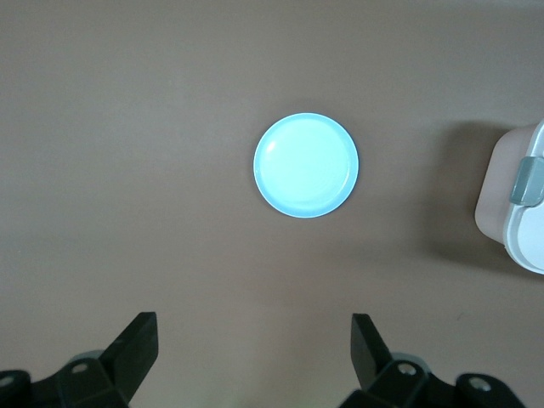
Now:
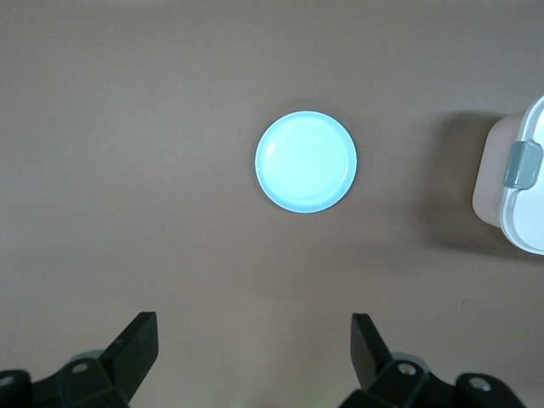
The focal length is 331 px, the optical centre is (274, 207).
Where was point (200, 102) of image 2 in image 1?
[199, 98]
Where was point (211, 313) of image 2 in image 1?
[201, 315]
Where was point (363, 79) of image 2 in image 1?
[369, 83]
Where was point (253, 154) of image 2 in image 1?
[252, 155]
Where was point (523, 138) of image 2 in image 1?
[532, 154]
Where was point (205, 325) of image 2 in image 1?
[195, 327]
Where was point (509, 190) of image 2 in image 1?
[515, 207]
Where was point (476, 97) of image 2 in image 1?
[485, 107]
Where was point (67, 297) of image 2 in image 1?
[55, 292]
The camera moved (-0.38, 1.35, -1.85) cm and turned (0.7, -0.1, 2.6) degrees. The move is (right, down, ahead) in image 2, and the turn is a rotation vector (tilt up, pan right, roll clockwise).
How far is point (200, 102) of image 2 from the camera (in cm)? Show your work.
Match in image 1: (199, 98)
Lens distortion: small
Corrected for the turn = (199, 98) rotated by (-0.7, 0.1, -2.6) degrees = (195, 106)
Disparity in x = 195 - 200 = -5 px, too small to triangulate
Estimated depth ≈ 62.4 cm
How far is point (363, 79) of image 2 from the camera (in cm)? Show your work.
Match in image 1: (369, 83)
Lens distortion: small
Corrected for the turn = (369, 83) rotated by (-0.7, 0.1, -2.6) degrees = (364, 83)
Disparity in y = 83 - 79 = 4 px, too small to triangulate
Estimated depth ≈ 59.9 cm
